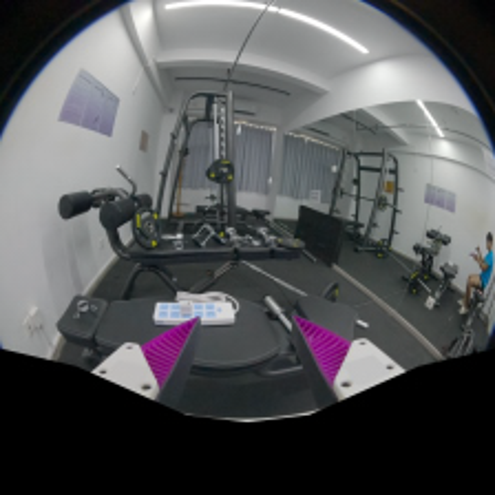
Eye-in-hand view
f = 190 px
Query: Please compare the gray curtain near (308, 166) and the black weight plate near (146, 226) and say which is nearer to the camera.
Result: the black weight plate
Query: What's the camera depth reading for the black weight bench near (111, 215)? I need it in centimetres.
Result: 74.9cm
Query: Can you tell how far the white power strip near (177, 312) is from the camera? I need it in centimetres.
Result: 64.7cm
